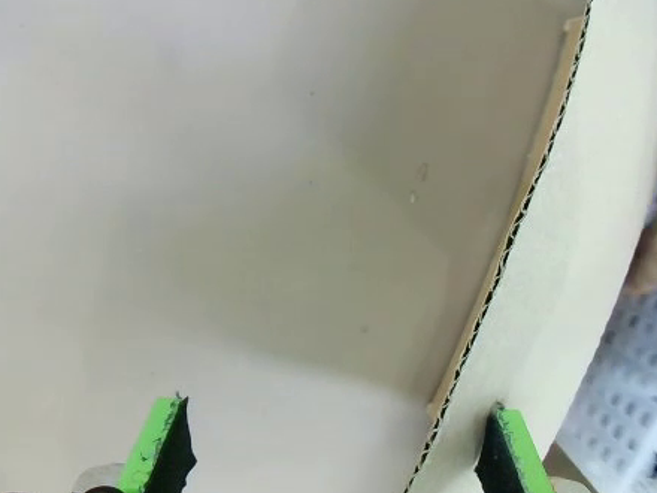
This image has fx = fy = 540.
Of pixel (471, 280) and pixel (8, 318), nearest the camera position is pixel (8, 318).
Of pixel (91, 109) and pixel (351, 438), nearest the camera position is pixel (91, 109).
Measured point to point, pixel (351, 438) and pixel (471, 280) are 117 mm apart.
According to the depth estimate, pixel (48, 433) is 265 mm from the camera.
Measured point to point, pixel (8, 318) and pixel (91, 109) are 118 mm apart.
